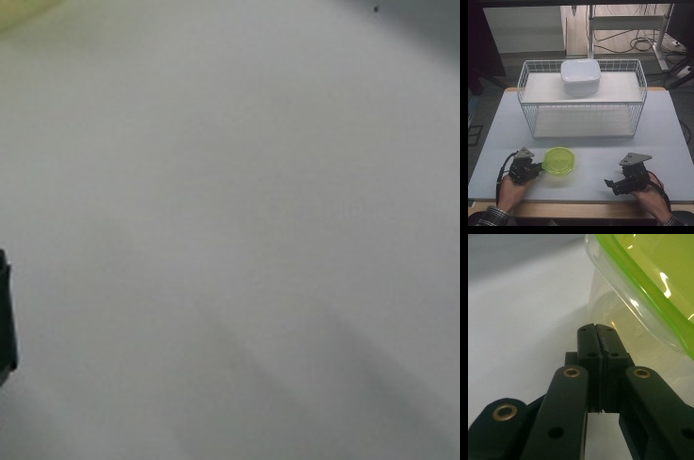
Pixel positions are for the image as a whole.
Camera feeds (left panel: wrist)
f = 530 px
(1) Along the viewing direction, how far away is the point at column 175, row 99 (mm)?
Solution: 178 mm
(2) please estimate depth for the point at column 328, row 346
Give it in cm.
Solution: 13.5 cm
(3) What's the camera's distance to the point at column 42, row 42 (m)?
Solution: 0.194 m
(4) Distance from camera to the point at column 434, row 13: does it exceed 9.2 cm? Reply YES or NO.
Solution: YES
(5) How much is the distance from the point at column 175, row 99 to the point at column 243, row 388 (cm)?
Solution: 9.8 cm
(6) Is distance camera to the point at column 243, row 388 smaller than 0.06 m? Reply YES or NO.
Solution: NO
